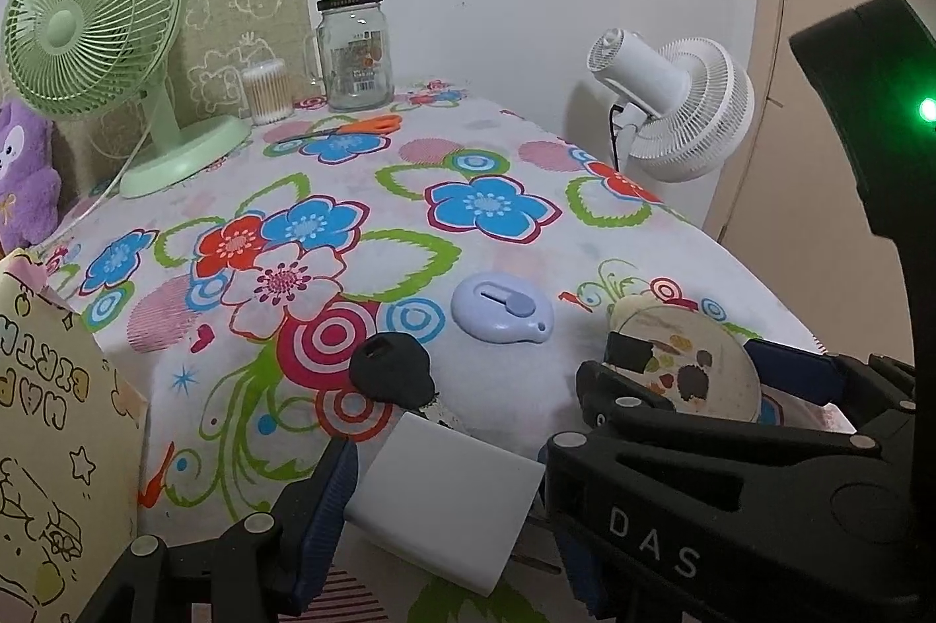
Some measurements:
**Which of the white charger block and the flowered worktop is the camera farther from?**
Between the white charger block and the flowered worktop, the more distant from the lens is the flowered worktop.

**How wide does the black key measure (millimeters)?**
From the image, the width of the black key is estimated at 35 millimeters.

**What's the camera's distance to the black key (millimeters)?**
The black key sits 158 millimeters from the camera.

